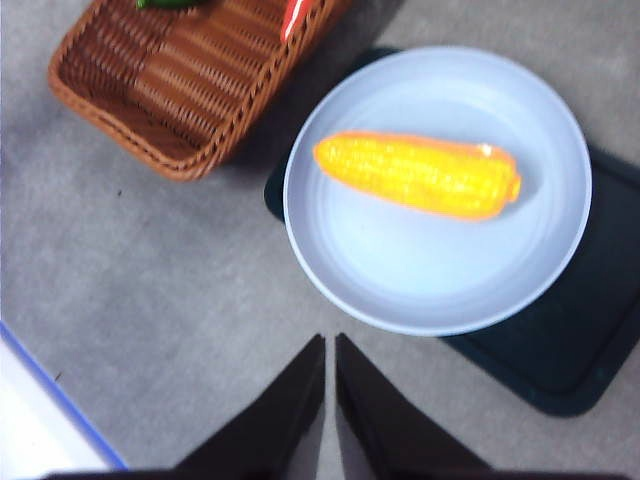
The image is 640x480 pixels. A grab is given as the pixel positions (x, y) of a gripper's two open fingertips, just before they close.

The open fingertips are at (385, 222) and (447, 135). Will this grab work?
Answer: Yes

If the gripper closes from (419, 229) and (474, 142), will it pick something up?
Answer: Yes

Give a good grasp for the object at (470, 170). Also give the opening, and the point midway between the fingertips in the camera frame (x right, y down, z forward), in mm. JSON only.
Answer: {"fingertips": [[397, 222], [423, 135]], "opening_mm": 66, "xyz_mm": [58, -42, 314]}

